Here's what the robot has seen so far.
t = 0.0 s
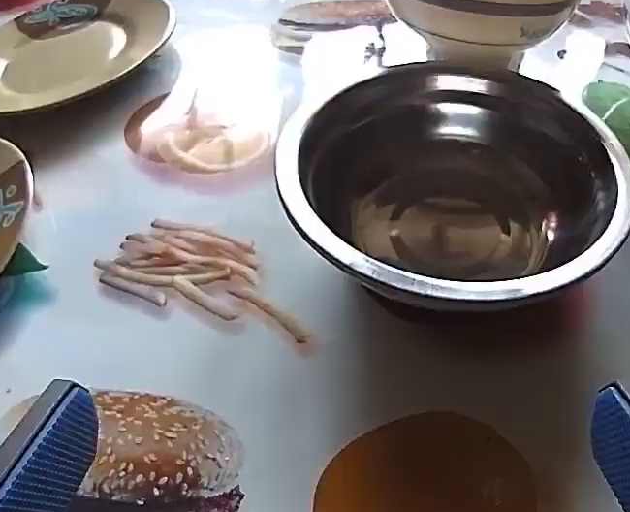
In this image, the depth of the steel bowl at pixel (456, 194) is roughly 23.6cm.
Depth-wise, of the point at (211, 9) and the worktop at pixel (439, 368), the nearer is the worktop at pixel (439, 368).
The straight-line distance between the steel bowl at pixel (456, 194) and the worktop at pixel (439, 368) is 7.9cm.
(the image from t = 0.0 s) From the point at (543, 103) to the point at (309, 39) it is 16.6cm.
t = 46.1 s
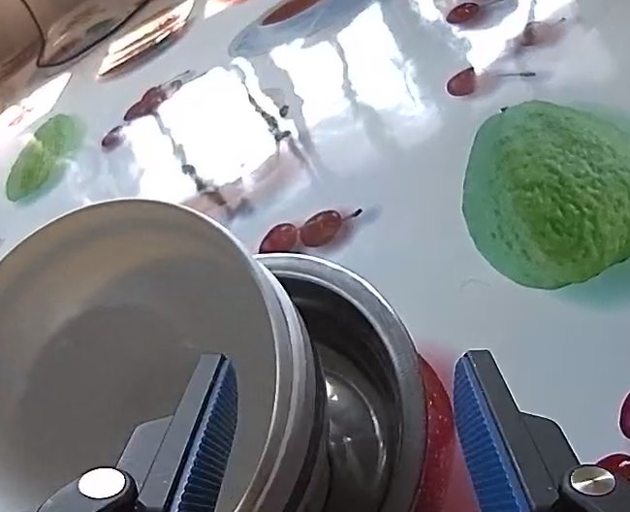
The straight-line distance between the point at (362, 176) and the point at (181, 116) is 15.4cm.
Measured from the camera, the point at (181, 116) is 36.2cm away.
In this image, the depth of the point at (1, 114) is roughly 54.6cm.
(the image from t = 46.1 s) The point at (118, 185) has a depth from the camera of 35.0cm.
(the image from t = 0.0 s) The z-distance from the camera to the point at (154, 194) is 25.8cm.
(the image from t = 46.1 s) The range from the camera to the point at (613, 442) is 15.4cm.
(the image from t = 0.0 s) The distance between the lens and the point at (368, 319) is 20.8cm.
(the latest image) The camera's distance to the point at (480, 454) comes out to 9.5cm.
